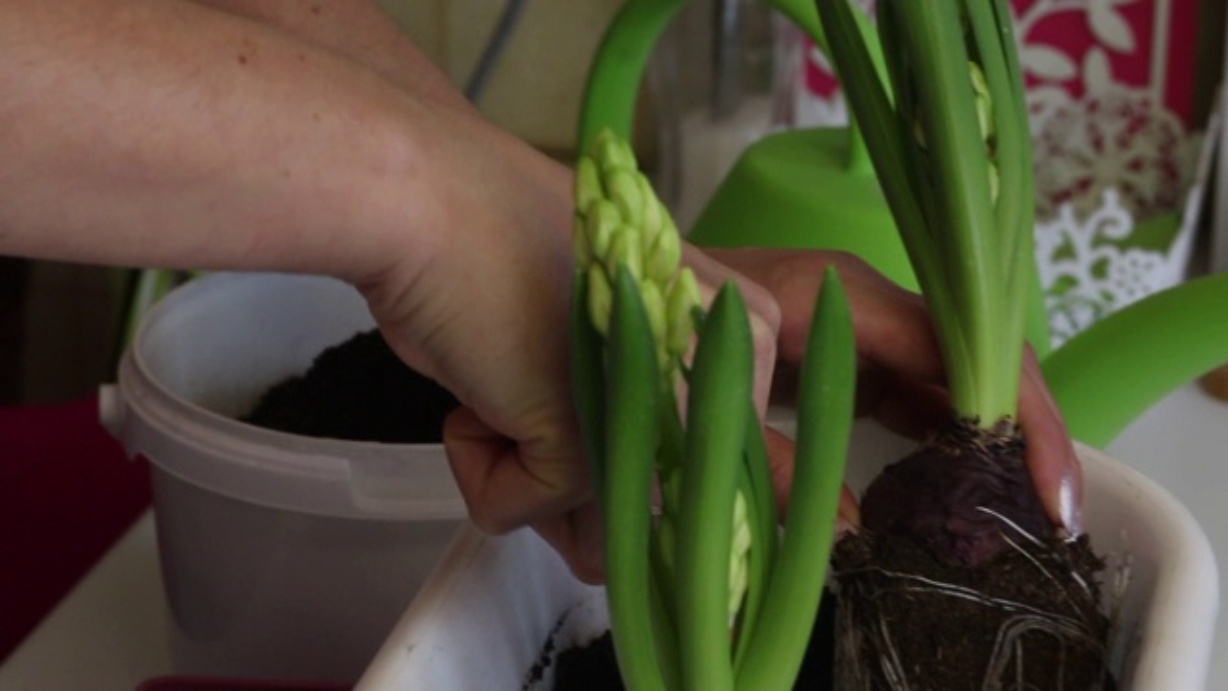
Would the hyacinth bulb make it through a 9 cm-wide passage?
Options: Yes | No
Yes
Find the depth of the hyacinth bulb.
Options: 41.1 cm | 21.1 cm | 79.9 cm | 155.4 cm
79.9 cm
